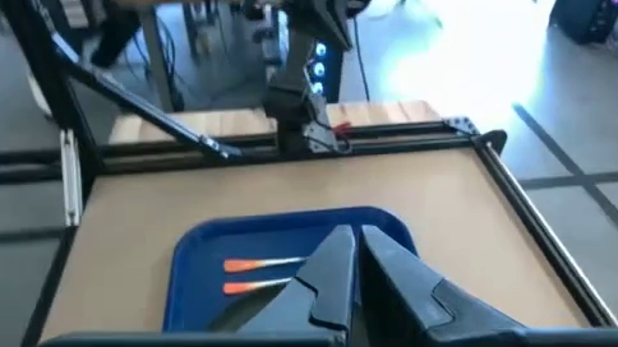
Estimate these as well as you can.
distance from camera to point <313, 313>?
It's about 0.062 meters away.

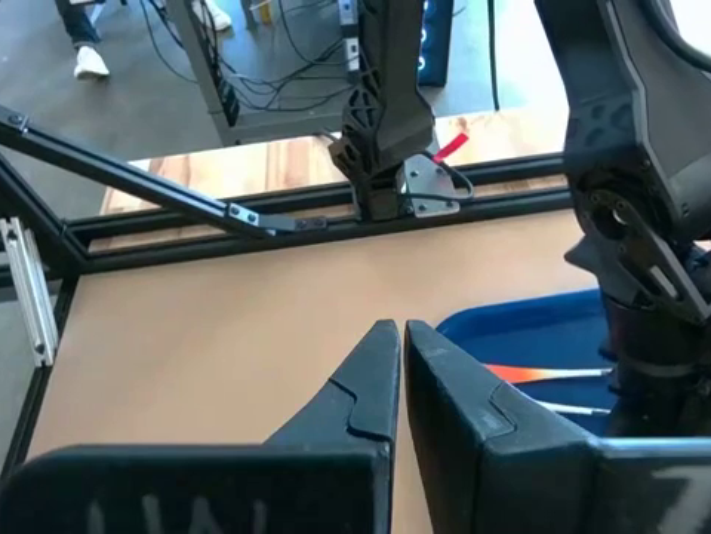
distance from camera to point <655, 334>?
It's about 0.254 meters away.

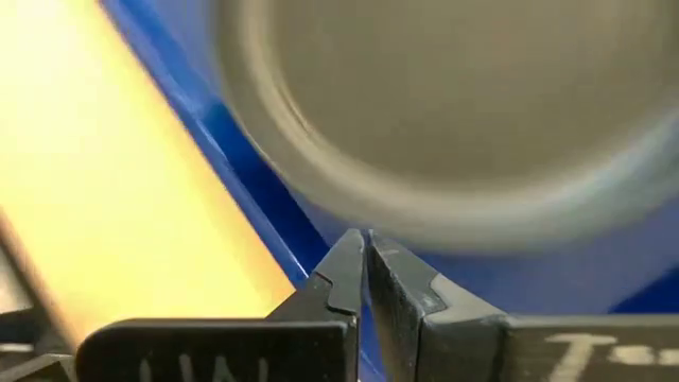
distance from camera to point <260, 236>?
It's about 0.181 meters away.

